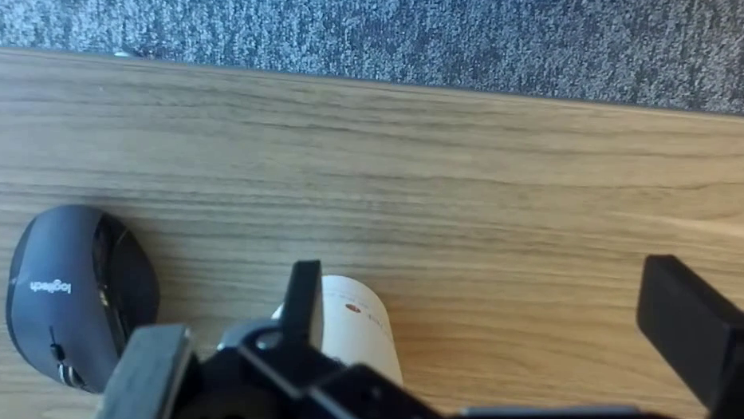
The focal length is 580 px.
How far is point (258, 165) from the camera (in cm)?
29.4
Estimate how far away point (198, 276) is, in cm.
31.1
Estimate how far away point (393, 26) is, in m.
1.000
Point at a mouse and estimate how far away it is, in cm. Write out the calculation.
Location: (82, 288)
Edges: (26, 361), (125, 227)
Size in the image = √((125 − 26)² + (361 − 227)²) = 167 px
True size ≈ 8.1 cm
Depth = focal length × true size / size in the image = 580 × 8.1 / 167 = 28.1 cm
